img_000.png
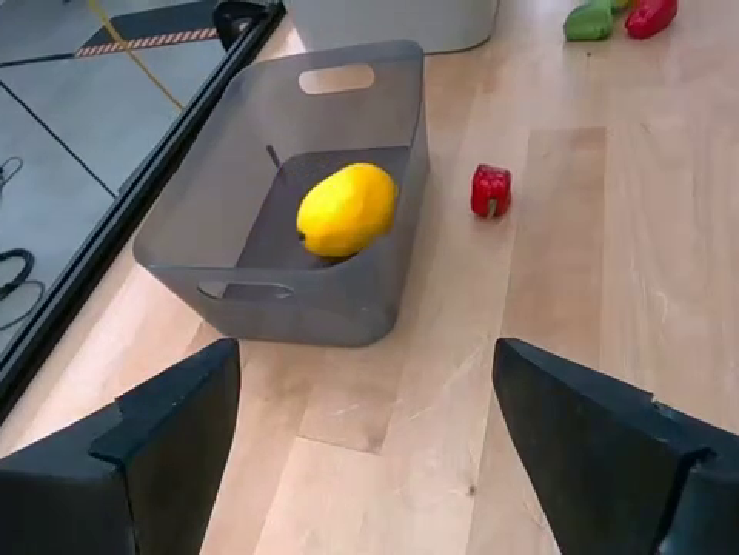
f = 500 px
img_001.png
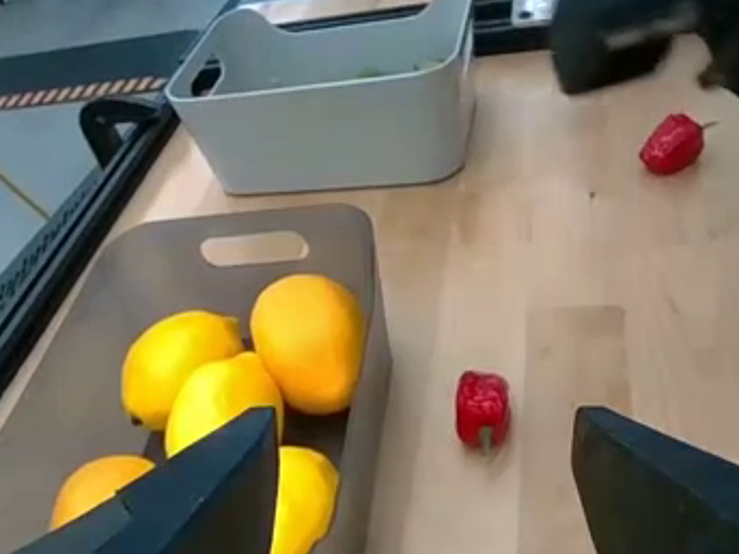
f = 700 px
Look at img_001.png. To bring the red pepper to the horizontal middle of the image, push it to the left.
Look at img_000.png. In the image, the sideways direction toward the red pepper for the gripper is right.
